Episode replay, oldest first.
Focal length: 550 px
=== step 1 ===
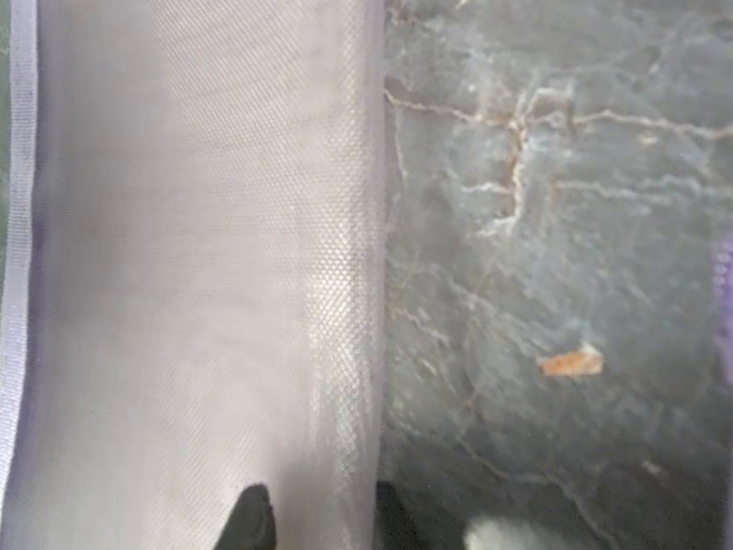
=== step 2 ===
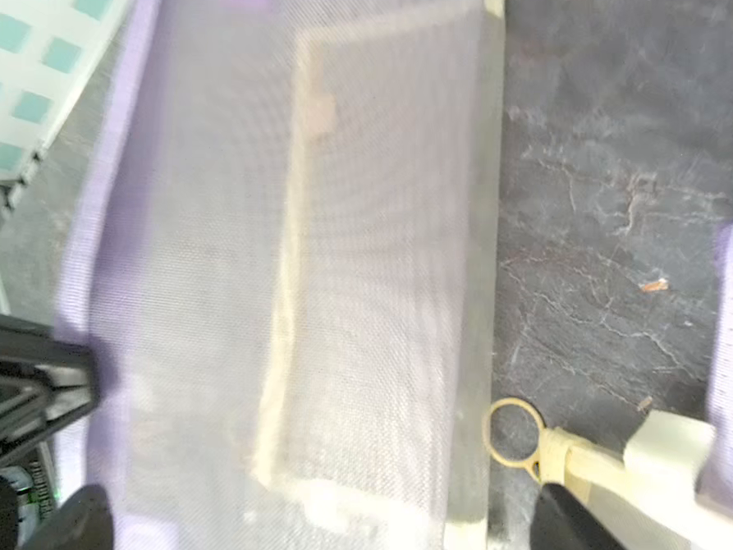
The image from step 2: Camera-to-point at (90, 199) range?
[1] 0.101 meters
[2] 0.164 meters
2
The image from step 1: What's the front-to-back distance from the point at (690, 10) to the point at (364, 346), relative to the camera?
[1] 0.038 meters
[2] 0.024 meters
2
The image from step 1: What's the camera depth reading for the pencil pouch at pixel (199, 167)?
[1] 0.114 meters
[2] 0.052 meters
1
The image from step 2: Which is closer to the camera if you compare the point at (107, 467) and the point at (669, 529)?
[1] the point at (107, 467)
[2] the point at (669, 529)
1
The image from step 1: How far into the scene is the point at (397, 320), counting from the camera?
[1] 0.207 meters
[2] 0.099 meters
2
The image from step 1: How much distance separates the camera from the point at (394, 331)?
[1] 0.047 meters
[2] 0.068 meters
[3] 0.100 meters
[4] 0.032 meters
3
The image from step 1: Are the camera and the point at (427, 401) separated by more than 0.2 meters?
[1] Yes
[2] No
2
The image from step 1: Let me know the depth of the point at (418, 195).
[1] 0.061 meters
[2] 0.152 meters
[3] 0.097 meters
3
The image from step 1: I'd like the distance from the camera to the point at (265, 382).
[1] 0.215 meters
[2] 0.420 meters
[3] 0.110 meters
3
